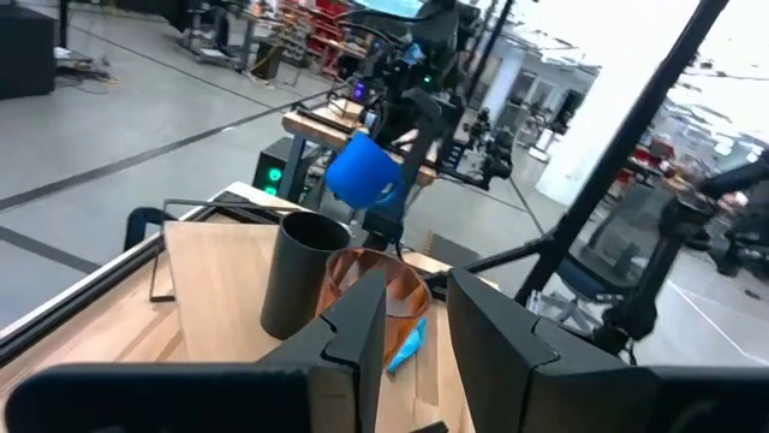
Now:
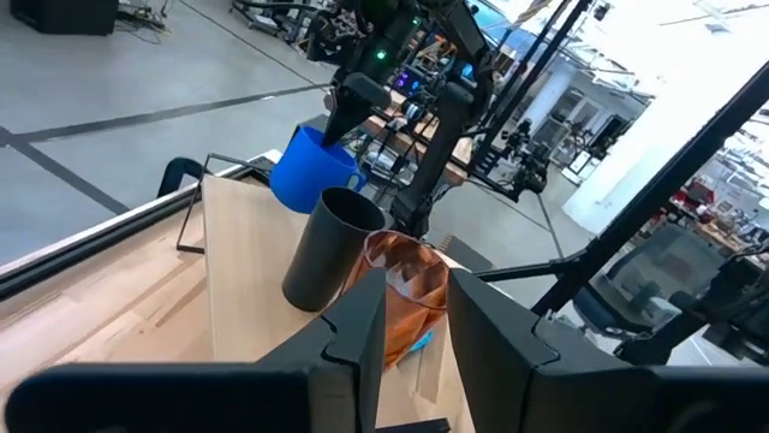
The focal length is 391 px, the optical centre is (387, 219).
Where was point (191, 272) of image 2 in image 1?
[169, 322]
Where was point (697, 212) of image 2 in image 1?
[661, 168]
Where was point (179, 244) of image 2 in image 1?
[152, 296]
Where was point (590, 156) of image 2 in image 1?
[553, 133]
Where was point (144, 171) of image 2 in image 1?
[110, 226]
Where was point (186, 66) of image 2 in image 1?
[138, 112]
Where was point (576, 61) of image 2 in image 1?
[523, 44]
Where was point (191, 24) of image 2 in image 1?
[137, 69]
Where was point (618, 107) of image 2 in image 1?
[570, 82]
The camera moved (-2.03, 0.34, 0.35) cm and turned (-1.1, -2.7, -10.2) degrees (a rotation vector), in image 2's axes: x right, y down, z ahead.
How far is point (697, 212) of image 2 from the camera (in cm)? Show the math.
Same point in image 1: (661, 168)
Lens distortion: small
With the camera's turn undone = (661, 168) rotated by (1.1, 2.7, 10.2) degrees = (695, 211)
Disparity in x = 695 - 697 = -2 px, too small to triangulate
Depth ≈ 496.7 cm
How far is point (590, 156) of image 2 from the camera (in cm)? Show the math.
Same point in image 1: (553, 133)
Lens distortion: small
With the camera's turn undone = (553, 133) rotated by (1.1, 2.7, 10.2) degrees = (590, 156)
Disparity in x = 590 - 590 = 0 px, too small to triangulate
Depth ≈ 516.7 cm
